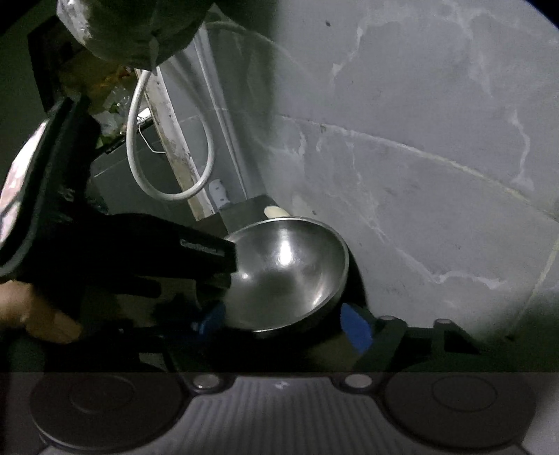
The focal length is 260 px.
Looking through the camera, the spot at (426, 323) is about 0.135 metres away.
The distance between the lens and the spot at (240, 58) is 0.231 metres.
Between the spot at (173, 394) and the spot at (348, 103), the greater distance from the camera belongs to the spot at (348, 103).
